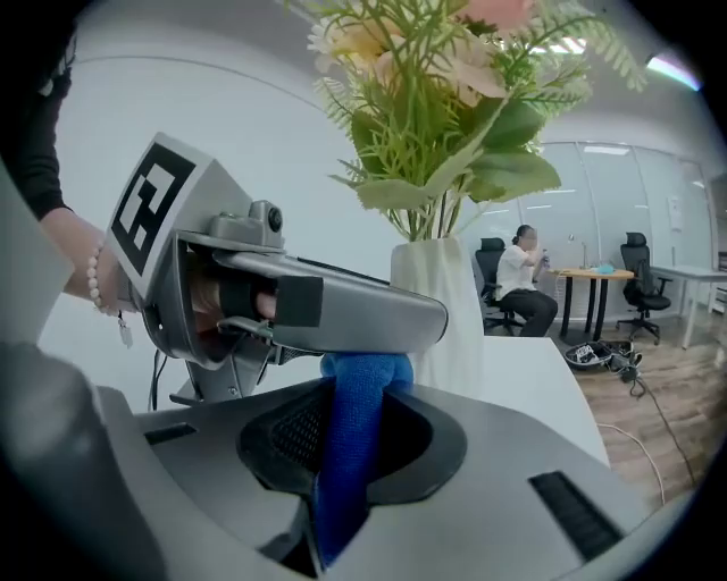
Along the camera's viewing axis, pixel (326, 153) is 40 in out.
Pixel (344, 220) lies at roughly 45 in from the camera.
Pixel (240, 158) sits 24 in from the camera.
